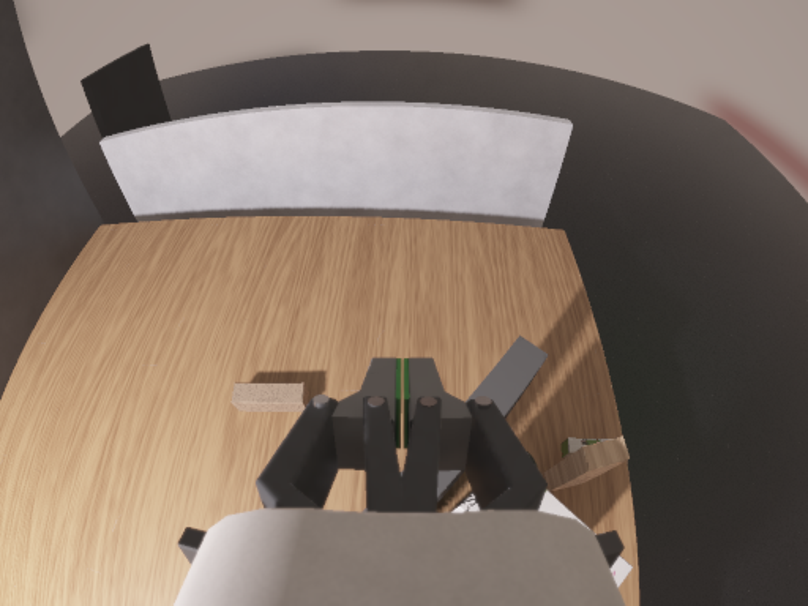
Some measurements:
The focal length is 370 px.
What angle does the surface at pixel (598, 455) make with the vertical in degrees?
90
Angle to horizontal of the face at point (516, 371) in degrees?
0
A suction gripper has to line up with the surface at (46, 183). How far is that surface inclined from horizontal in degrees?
90
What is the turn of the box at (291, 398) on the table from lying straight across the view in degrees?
4
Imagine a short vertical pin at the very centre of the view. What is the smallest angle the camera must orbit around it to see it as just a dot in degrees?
38
